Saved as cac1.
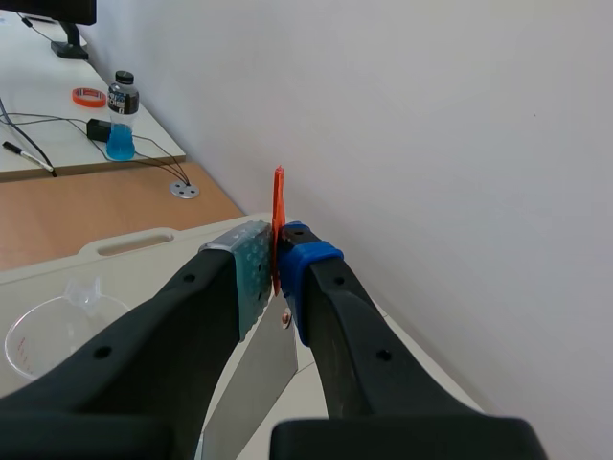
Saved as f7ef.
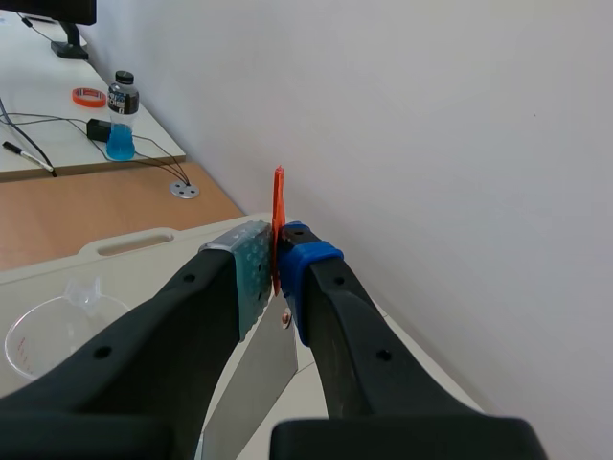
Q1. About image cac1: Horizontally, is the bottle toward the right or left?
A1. left

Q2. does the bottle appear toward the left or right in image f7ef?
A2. left

